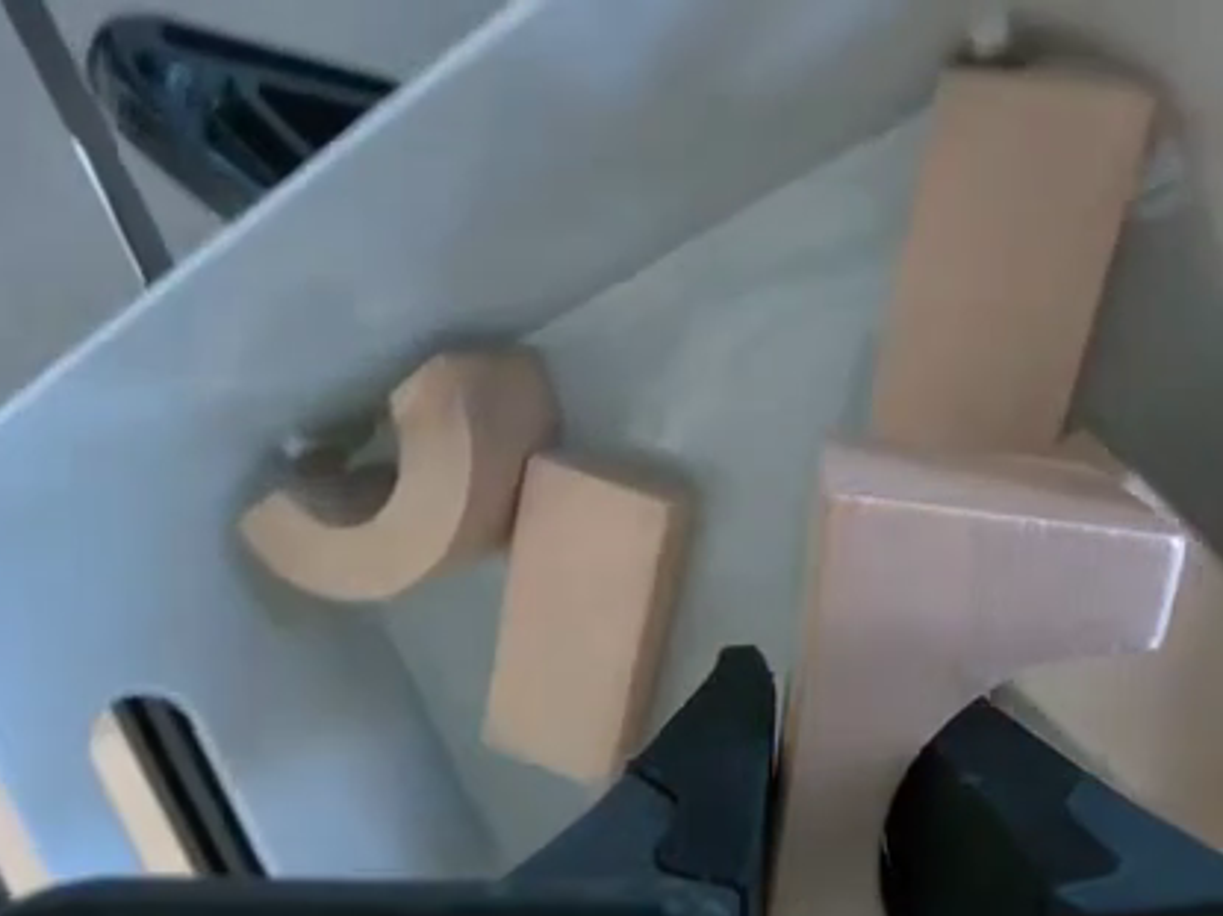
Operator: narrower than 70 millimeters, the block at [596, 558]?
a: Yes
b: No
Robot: a
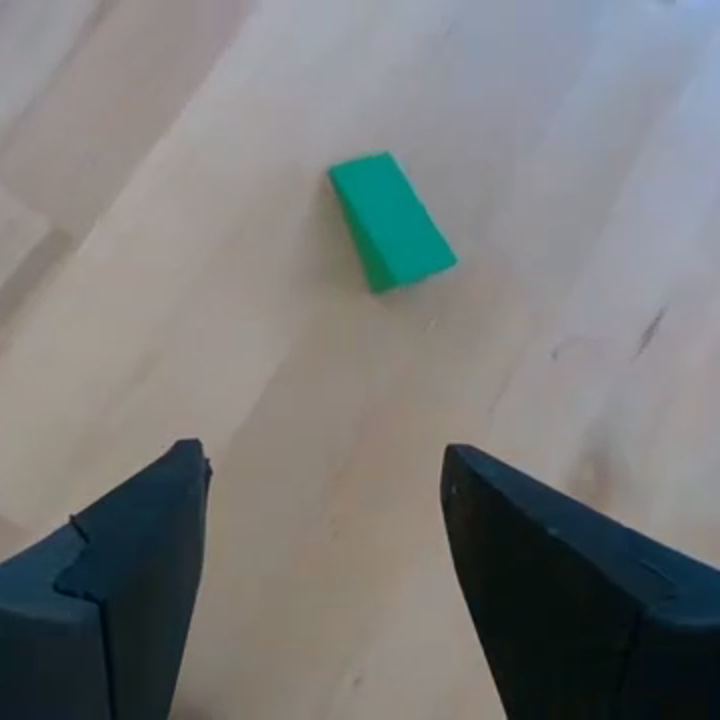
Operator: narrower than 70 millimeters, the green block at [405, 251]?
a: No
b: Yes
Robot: b
